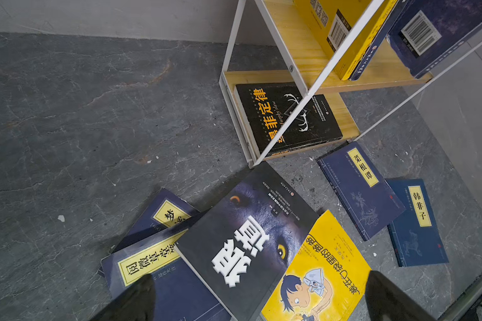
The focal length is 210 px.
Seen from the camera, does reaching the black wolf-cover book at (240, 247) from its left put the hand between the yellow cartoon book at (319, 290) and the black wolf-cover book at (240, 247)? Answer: No.
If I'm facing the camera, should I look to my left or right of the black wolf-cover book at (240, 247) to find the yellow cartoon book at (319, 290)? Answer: Left.
